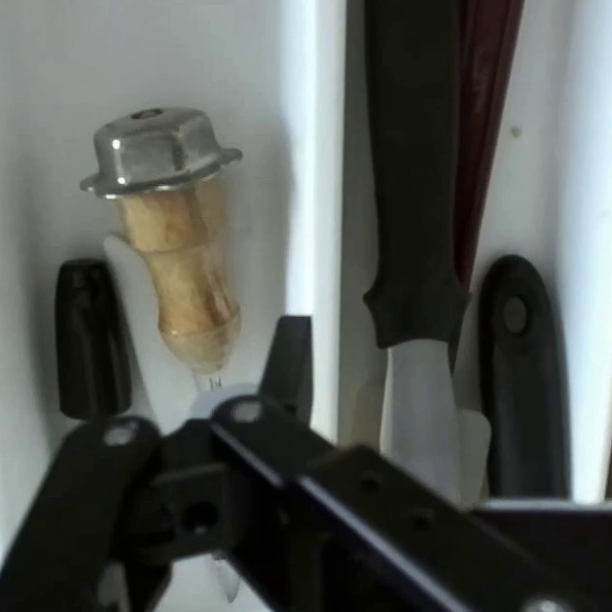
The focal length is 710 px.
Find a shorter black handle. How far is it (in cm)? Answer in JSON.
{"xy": [524, 389], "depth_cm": 25.4}
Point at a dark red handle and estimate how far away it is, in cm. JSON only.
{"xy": [486, 95], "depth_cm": 23.0}
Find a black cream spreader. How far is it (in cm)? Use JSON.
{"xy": [416, 203], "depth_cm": 22.5}
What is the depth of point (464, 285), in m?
0.24
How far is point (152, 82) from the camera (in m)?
0.22
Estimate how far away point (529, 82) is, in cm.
24.0
